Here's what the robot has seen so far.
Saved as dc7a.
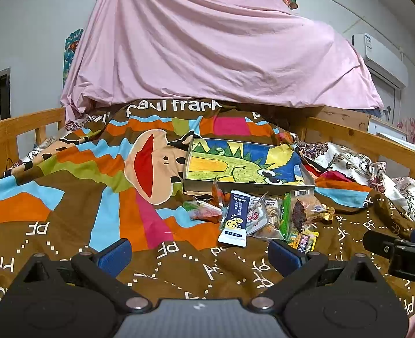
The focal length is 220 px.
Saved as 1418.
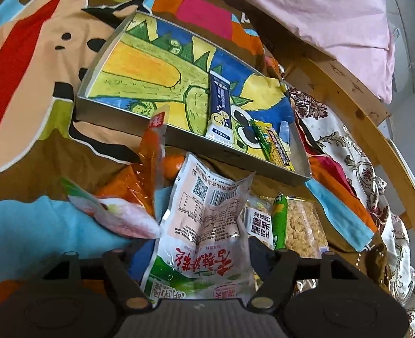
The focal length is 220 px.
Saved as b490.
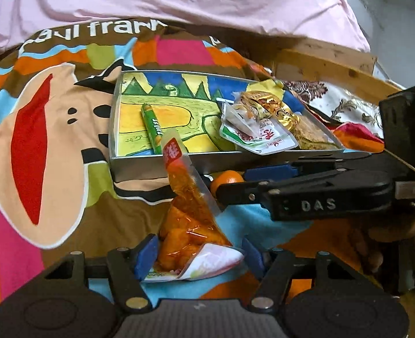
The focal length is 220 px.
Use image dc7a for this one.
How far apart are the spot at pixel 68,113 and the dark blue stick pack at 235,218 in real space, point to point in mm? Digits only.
848
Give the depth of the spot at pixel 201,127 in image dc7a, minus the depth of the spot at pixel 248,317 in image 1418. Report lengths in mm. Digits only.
722
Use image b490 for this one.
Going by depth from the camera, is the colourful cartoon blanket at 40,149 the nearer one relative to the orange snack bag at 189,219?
No
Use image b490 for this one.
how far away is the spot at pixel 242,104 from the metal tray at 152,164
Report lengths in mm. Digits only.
141
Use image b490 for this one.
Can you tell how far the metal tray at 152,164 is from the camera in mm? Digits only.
210
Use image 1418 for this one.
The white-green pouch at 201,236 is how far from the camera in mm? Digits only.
174
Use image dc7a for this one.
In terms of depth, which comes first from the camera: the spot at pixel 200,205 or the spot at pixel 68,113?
spot at pixel 200,205
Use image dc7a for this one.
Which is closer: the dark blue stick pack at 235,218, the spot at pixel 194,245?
spot at pixel 194,245
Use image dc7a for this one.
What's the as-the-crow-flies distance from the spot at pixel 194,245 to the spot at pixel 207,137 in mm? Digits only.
490
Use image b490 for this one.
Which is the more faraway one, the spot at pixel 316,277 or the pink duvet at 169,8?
pink duvet at 169,8
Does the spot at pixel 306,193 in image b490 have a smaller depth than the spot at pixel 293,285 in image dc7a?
No
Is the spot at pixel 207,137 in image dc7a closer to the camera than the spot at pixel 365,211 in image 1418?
No
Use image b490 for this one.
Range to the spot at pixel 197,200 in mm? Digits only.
145
